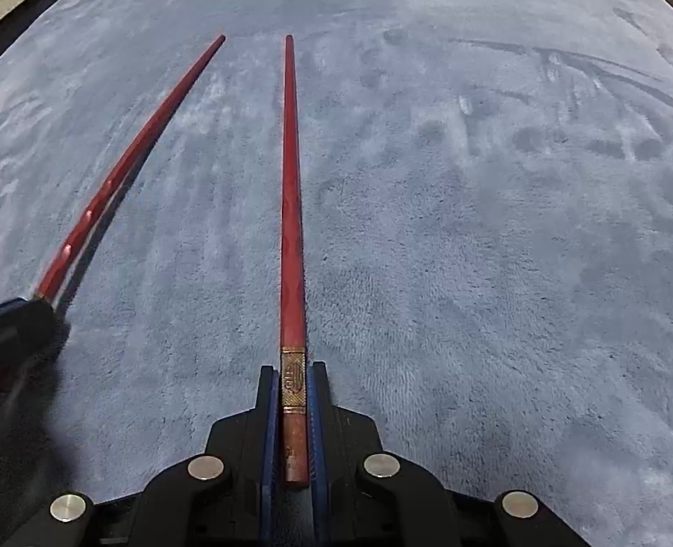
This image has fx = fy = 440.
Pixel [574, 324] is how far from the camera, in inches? Roughly 5.1 inches
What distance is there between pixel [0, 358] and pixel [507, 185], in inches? Roughly 7.5 inches
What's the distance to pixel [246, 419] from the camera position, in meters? Roughly 0.095 meters
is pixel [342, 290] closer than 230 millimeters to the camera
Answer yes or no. Yes
